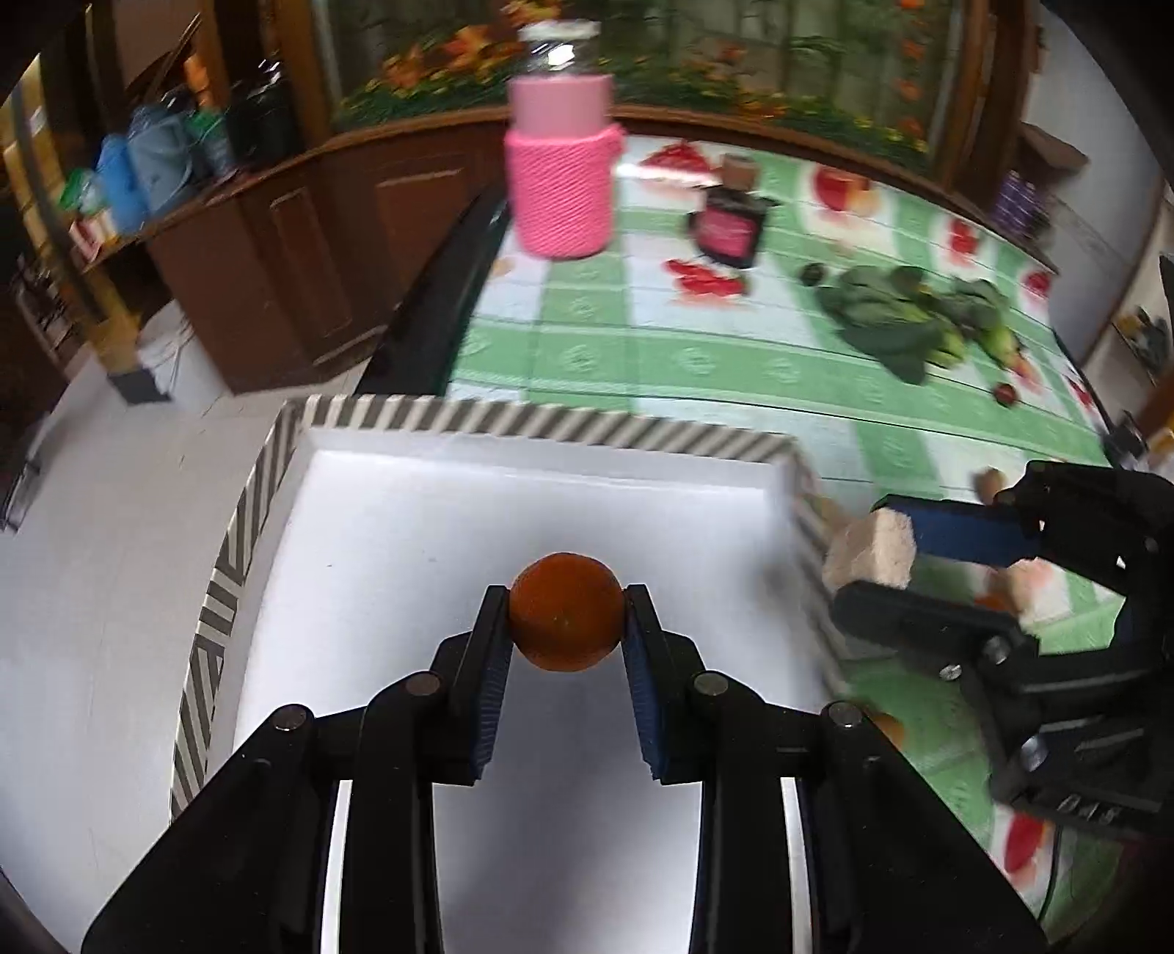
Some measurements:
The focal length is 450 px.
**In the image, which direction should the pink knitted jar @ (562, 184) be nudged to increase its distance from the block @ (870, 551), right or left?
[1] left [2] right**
1

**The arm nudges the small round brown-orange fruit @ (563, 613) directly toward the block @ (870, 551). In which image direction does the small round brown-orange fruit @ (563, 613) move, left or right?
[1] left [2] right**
2

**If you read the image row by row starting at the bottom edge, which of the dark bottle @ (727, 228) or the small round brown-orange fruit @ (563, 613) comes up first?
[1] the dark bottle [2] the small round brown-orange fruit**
2

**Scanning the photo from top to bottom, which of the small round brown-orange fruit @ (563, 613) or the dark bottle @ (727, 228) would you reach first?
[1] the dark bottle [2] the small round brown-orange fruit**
1

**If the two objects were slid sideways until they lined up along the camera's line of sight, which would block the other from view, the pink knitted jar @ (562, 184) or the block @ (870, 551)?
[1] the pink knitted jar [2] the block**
2

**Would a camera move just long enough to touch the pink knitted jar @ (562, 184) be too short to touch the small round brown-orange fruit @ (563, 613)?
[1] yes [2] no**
2

